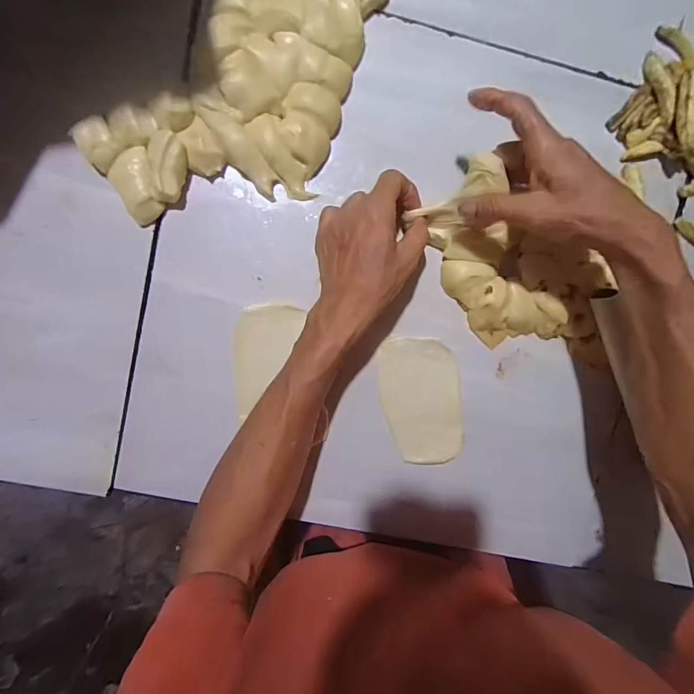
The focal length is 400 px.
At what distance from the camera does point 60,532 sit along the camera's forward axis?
0.859 m

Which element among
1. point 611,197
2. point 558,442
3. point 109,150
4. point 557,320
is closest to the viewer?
point 611,197

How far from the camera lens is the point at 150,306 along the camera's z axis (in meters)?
0.386

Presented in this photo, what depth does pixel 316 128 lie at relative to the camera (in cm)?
35.7

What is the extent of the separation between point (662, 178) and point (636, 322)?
207 millimetres

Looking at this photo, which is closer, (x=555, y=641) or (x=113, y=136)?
(x=555, y=641)

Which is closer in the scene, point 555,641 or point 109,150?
point 555,641

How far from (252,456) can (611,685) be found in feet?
0.911

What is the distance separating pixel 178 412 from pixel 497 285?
0.353 meters

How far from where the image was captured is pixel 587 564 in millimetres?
444

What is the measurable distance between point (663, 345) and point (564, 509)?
0.231 meters

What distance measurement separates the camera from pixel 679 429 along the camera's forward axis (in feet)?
0.929

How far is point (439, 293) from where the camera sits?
1.321 ft

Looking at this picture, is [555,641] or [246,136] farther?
[246,136]

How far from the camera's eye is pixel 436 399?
0.413m

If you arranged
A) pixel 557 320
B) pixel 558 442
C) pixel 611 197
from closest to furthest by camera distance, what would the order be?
pixel 611 197
pixel 557 320
pixel 558 442

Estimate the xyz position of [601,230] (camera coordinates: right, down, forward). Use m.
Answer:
(0.177, -0.081, 0.278)

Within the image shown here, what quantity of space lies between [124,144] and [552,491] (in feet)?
1.780

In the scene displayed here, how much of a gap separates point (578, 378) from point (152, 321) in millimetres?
435

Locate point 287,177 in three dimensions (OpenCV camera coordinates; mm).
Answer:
(-55, -156, 369)

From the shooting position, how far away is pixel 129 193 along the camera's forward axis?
0.355m

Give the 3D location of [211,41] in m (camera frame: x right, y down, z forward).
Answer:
(-0.116, -0.262, 0.343)

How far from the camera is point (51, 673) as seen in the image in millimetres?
535
